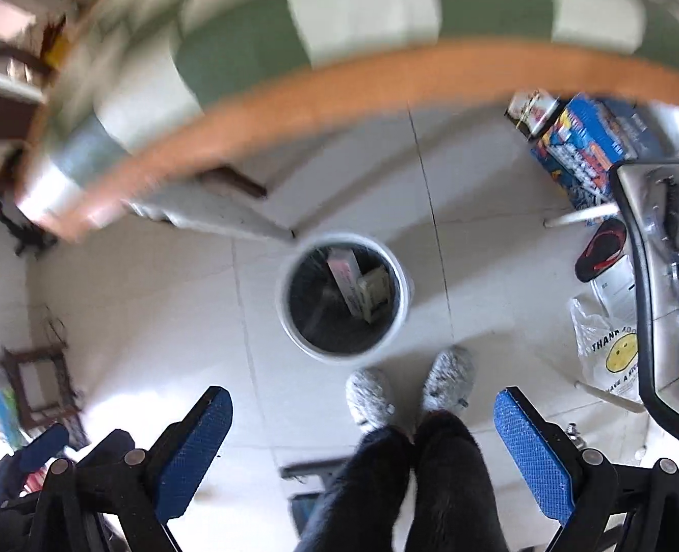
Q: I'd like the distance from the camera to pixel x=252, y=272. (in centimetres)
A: 90.5 centimetres
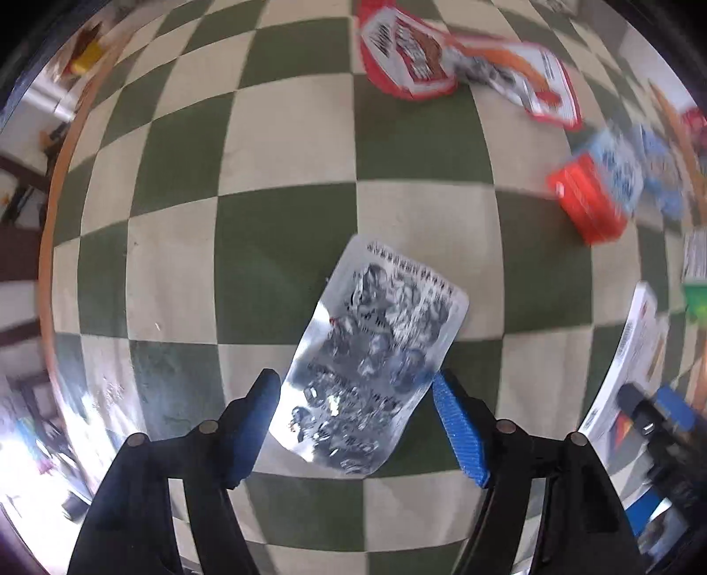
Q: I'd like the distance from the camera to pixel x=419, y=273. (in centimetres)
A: 11.4 centimetres
